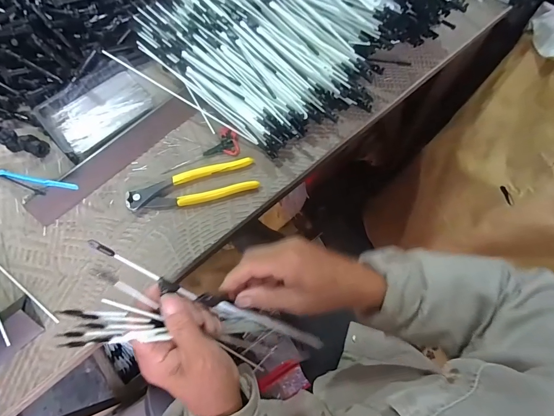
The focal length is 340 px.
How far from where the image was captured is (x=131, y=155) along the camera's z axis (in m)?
0.457

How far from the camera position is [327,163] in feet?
3.958

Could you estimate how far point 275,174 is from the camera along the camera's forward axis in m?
0.450

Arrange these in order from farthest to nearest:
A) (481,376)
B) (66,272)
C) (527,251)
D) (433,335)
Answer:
(527,251), (66,272), (433,335), (481,376)

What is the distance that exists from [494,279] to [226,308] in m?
0.272

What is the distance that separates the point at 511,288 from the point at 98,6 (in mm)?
659

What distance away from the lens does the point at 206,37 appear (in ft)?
1.539

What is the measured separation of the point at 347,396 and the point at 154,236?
0.314m

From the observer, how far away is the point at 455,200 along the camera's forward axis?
2.305 feet

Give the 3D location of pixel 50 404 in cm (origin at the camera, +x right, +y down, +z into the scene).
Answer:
(-71.7, 62.1, 105.7)

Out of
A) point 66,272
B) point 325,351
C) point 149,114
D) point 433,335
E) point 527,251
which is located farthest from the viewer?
point 527,251

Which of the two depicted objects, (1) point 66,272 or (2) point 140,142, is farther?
(2) point 140,142

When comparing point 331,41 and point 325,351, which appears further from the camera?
point 325,351

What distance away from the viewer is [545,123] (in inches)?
22.62

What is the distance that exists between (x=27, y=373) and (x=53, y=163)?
0.858 ft

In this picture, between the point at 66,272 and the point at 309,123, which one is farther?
the point at 309,123

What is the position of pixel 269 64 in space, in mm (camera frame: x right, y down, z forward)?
(-11, -194, 457)

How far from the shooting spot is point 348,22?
455 millimetres

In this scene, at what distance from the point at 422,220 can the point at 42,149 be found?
0.767m

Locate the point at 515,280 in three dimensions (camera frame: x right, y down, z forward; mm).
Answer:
(242, 74, 346)

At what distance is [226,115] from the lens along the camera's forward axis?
1.506 ft

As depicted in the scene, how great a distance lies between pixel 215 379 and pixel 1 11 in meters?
0.589

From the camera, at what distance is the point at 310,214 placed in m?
1.230
